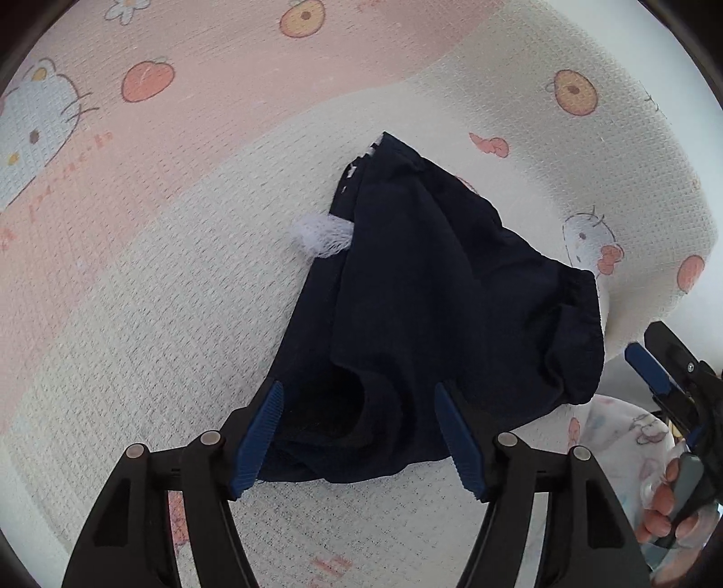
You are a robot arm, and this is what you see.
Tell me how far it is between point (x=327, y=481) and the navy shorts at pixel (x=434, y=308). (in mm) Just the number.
114
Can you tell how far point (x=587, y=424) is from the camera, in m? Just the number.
0.206
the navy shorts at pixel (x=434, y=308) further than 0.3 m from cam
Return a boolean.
false
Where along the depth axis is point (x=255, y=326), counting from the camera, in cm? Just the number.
14.2
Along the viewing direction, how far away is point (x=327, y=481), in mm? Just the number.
128
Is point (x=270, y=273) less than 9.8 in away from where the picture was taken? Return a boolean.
true
